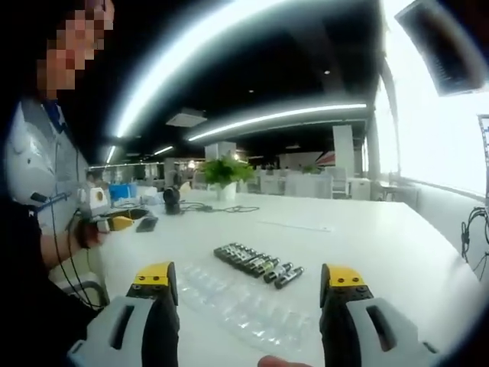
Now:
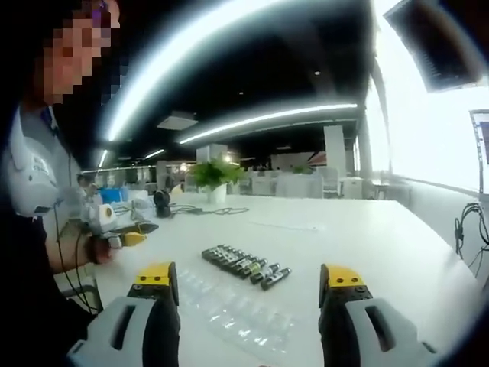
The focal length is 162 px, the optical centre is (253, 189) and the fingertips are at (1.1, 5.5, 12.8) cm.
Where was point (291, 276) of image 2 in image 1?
[304, 275]
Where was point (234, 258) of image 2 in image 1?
[247, 256]
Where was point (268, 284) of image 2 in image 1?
[282, 283]
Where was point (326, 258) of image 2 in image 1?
[336, 259]
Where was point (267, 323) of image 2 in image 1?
[281, 322]
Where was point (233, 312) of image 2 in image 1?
[247, 311]
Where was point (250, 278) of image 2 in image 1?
[264, 277]
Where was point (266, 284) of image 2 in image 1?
[279, 283]
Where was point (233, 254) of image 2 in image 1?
[246, 253]
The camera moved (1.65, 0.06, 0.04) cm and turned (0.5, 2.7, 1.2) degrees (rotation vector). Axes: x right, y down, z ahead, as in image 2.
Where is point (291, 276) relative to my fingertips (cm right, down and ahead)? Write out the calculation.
Same point in image 1: (304, 275)
Lens distortion: too large to triangulate
Estimated depth ≈ 27.5 cm
Right of the camera ≈ 7.3 cm
Down from the camera ≈ 16.9 cm
From the fingertips = (right, down, depth) − fingertips = (7.3, 16.9, 27.5) − (1.1, 5.5, 12.8) = (6.2, 11.4, 14.7) cm
Between the fingers? no
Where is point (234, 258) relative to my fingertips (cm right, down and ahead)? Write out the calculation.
Same point in image 1: (247, 256)
Lens distortion: small
Corrected for the turn = (247, 256) rotated by (-0.5, -2.7, -1.2) degrees = (241, 258)
Disparity in x = 241 − 234 = 7 px, too small to triangulate
Estimated depth ≈ 33.6 cm
Right of the camera ≈ -4.1 cm
Down from the camera ≈ 15.3 cm
From the fingertips = (right, down, depth) − fingertips = (-4.1, 15.3, 33.6) − (1.1, 5.5, 12.8) = (-5.2, 9.8, 20.8) cm
Between the fingers? no
